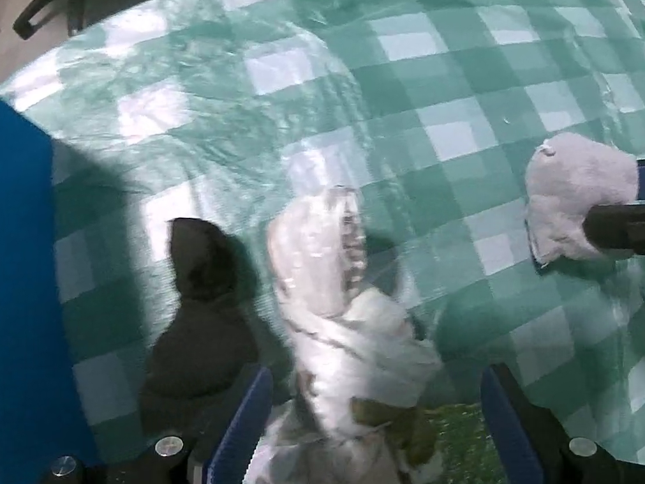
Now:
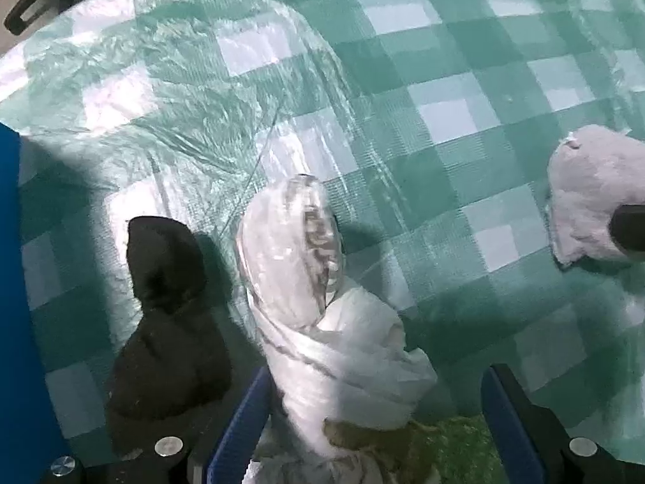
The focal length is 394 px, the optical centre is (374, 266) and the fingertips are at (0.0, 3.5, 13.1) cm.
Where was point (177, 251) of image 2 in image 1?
[214, 250]
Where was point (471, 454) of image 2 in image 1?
[469, 438]
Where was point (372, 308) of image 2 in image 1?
[386, 304]
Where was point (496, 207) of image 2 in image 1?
[495, 218]
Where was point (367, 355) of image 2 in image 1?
[388, 341]
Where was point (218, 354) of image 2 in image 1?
[250, 342]
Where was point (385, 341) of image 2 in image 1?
[399, 331]
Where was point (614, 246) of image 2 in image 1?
[590, 246]
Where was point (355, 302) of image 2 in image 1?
[373, 298]
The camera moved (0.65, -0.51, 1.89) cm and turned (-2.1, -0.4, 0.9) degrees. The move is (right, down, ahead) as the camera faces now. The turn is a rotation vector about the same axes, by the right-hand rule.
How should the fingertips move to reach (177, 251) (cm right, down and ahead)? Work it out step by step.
Match in image 1: (214, 250)
Lens distortion: too large to triangulate
Estimated depth: about 11.4 cm
Right of the camera: about -6.3 cm
Down from the camera: about -0.5 cm
Offset = (right, down, depth) - fingertips = (-6.3, -0.5, 11.4) - (0.0, 3.5, 13.1) = (-6.3, -4.0, -1.7) cm
Is that point where the fingertips would close? no
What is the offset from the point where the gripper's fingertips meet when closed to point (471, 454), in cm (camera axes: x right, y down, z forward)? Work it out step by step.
Match in image 1: (469, 438)
Lens distortion: too large to triangulate
Estimated depth: about 13.9 cm
Right of the camera: about 3.8 cm
Down from the camera: about 7.4 cm
Offset = (right, down, depth) - fingertips = (3.8, 7.4, 13.9) - (0.0, 3.5, 13.1) = (3.8, 3.9, 0.8) cm
Is that point where the fingertips would close? no
